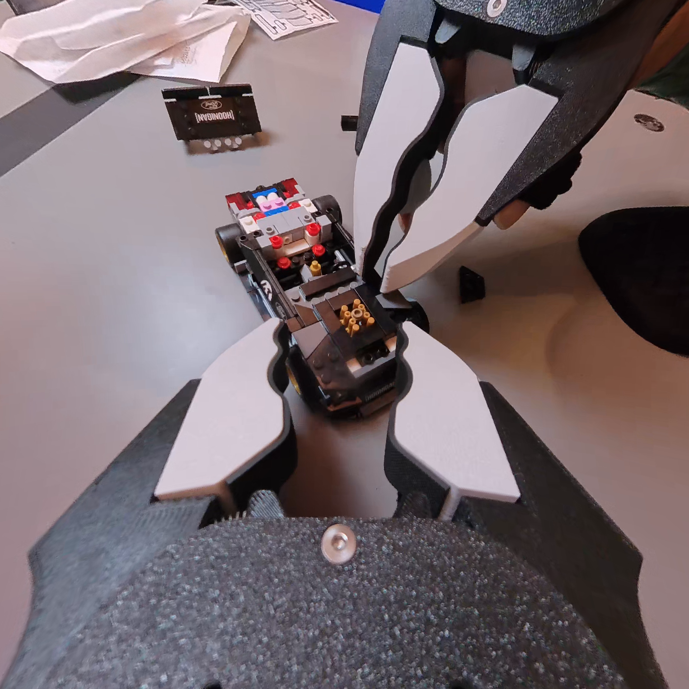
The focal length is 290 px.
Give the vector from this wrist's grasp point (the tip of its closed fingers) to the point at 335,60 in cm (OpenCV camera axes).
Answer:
(-0.9, -30.6, 17.8)

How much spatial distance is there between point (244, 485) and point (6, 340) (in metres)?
0.182

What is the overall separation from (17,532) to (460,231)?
0.720 feet

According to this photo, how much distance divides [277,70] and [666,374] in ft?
1.401

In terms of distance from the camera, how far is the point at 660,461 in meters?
0.163

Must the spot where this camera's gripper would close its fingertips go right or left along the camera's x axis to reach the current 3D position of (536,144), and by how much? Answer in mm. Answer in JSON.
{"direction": "right", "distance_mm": 65}

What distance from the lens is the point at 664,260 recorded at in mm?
207

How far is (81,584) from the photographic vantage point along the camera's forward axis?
1.85 inches

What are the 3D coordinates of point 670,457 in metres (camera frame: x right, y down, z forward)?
(0.187, 0.065, 0.165)

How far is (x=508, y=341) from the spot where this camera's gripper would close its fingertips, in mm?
117

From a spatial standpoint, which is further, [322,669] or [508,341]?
[508,341]

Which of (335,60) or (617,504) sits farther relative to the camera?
(335,60)

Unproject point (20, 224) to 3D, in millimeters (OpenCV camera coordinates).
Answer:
(-205, -76, 184)

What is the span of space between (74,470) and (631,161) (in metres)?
0.514

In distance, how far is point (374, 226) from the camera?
5.41 inches

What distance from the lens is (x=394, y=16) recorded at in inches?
4.41

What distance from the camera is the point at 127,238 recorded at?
0.189 m

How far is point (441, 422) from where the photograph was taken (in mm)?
77

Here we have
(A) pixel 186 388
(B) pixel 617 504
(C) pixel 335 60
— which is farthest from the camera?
(C) pixel 335 60

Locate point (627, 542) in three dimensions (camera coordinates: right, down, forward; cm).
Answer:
(13.5, 9.4, 13.8)

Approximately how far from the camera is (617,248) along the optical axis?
0.709 feet

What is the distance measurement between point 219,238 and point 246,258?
2.2cm

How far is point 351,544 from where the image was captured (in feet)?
0.164

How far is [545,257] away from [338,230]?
16.8cm

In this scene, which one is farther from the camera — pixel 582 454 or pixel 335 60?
pixel 335 60

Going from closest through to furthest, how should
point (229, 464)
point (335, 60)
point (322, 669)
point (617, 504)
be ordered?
point (322, 669), point (229, 464), point (617, 504), point (335, 60)

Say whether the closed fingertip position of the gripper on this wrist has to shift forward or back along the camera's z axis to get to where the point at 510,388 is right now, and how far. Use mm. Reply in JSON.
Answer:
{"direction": "forward", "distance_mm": 30}
